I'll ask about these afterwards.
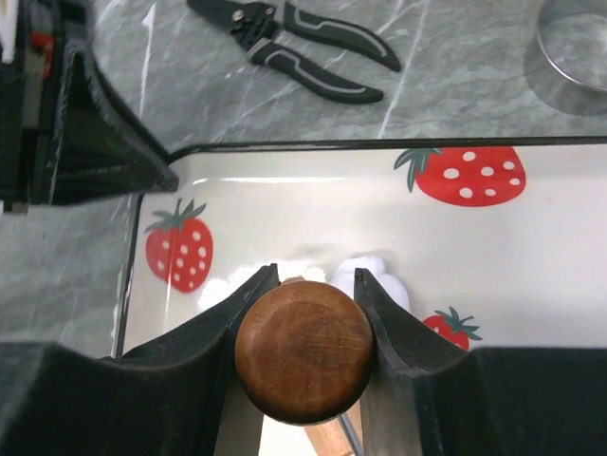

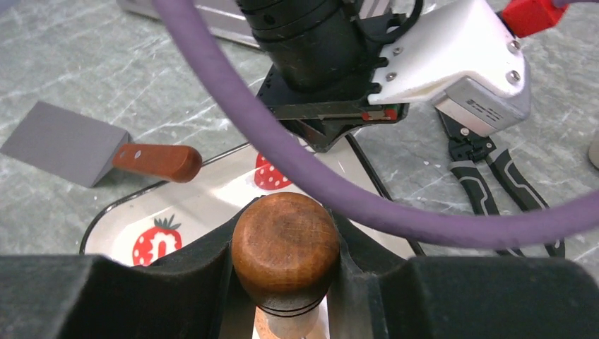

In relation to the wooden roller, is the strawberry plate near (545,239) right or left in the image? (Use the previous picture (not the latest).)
Right.
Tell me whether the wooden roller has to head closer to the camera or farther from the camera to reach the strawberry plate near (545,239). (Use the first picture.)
Farther.
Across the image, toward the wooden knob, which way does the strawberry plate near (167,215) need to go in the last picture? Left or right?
Right.
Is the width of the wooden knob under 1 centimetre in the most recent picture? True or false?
False.
